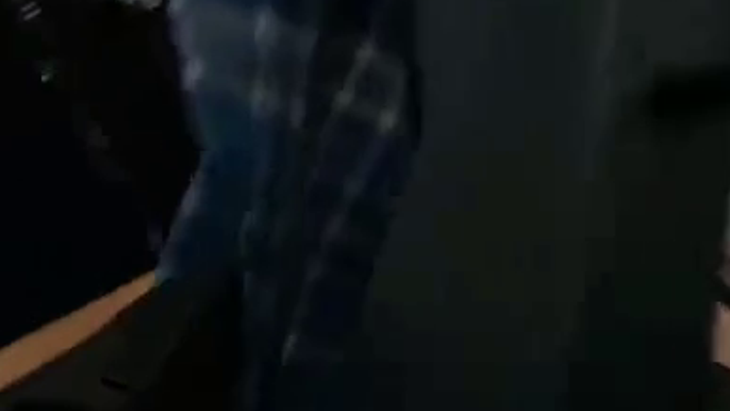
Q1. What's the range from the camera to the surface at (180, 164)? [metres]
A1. 0.658

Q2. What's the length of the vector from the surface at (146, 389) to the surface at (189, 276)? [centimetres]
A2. 3.1

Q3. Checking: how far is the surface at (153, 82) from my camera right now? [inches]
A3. 23.3

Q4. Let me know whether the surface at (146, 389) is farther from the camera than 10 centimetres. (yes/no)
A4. no

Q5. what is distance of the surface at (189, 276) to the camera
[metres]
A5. 0.087

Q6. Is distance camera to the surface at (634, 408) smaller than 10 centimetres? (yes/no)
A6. yes

